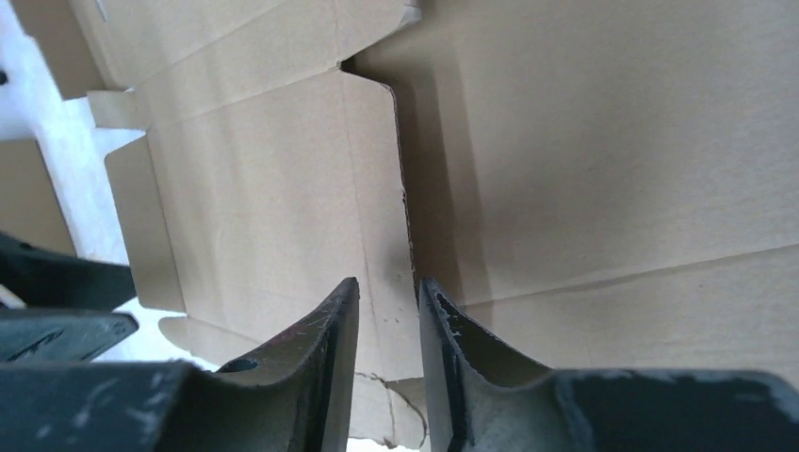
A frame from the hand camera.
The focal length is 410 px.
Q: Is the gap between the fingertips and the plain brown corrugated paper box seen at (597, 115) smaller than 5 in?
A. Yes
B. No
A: A.
